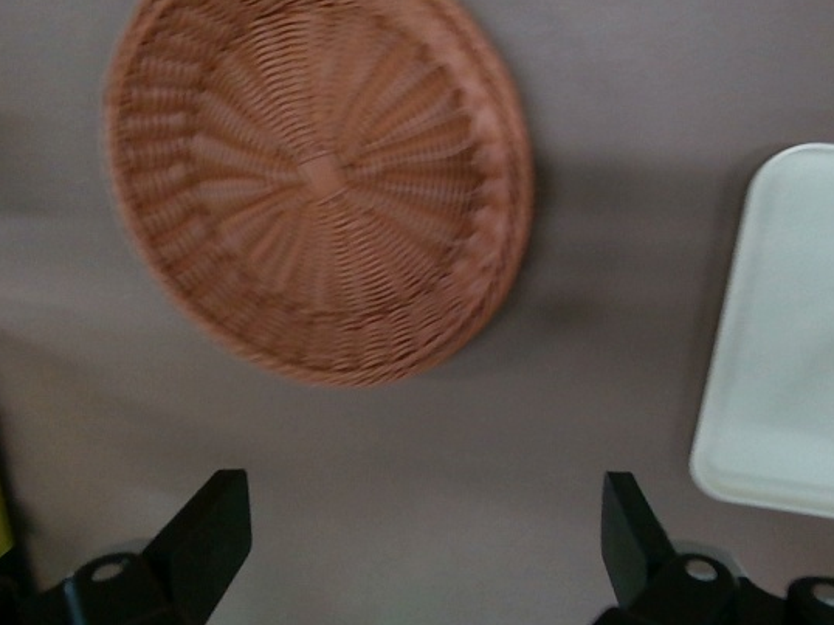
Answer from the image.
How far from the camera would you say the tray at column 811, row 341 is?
about 40.8 cm
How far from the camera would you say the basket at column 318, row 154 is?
about 42.5 cm
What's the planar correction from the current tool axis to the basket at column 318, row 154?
9.7 cm left, then 10.1 cm up
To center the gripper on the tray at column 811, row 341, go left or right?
right
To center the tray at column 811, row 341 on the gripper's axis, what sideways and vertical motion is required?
24.3 cm right, then 2.6 cm down
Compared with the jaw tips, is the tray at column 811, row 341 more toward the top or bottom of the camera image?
top
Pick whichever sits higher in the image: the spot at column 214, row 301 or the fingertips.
the spot at column 214, row 301
